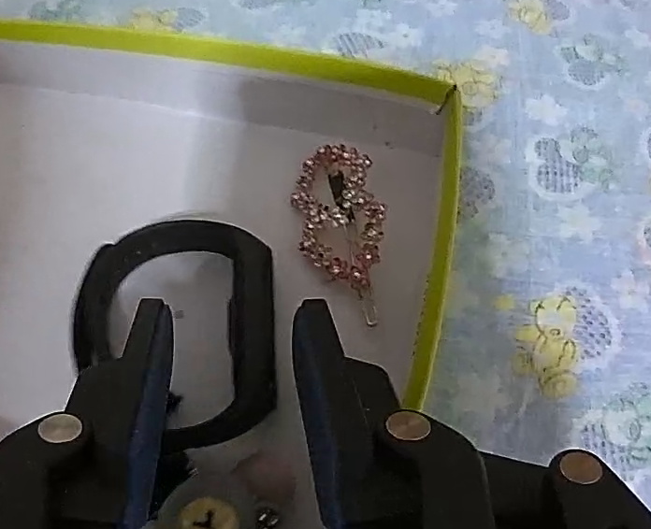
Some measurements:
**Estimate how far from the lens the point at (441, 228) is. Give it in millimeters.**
Its depth is about 143 mm.

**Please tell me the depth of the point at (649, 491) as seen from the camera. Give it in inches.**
It's roughly 5.3 in from the lens.

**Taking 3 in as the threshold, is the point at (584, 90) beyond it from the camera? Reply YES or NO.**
YES

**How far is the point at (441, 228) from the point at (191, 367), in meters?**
The distance is about 0.075 m.

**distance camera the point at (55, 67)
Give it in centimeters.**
I'd say 19.2 cm.

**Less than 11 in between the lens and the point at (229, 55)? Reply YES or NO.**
YES

